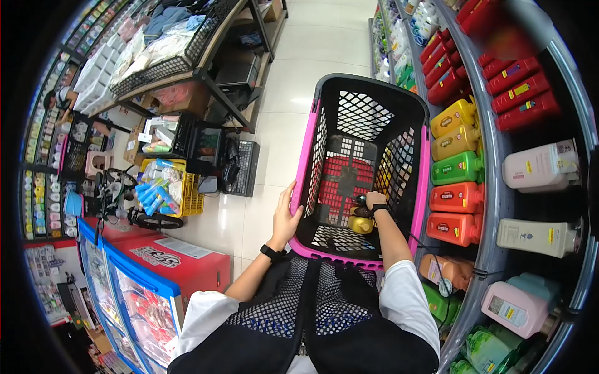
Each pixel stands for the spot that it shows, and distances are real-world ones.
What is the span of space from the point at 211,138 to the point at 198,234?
1.24 m

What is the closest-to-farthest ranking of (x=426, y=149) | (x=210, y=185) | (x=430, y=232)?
(x=426, y=149), (x=430, y=232), (x=210, y=185)

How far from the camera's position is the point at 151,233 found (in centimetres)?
112.1

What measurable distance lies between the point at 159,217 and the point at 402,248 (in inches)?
66.18

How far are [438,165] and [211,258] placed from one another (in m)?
1.39

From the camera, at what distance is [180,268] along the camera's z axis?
861mm

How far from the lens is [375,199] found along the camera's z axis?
61.4 centimetres

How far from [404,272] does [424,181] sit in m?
0.29

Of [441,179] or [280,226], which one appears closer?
[280,226]

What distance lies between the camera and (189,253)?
1.11 m

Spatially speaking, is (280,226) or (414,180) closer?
(280,226)

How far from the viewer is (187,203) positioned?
47.10 inches

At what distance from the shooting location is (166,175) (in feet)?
3.59

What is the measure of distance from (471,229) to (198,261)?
4.540ft

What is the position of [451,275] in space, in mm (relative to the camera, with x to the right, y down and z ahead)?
(396, 233, 398)

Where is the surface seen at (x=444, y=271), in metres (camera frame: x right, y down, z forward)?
(0.390, 0.228, 0.426)

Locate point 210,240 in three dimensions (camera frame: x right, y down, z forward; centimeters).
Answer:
(-84.5, 39.1, 140.8)

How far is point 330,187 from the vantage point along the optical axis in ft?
3.06

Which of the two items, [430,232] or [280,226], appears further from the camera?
[430,232]

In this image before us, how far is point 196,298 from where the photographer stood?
312mm

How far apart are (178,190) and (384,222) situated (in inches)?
50.42

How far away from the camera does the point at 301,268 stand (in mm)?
424

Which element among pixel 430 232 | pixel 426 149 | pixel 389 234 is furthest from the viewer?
pixel 430 232
